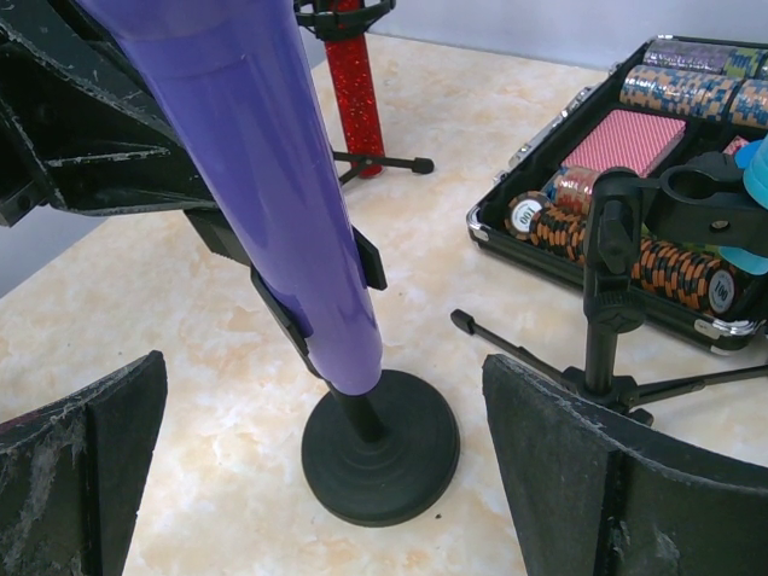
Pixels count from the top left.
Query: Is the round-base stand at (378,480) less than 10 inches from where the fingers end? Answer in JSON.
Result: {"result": true}
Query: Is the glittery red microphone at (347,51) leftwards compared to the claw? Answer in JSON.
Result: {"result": false}
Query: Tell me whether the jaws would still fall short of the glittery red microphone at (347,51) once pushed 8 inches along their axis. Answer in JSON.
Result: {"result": true}
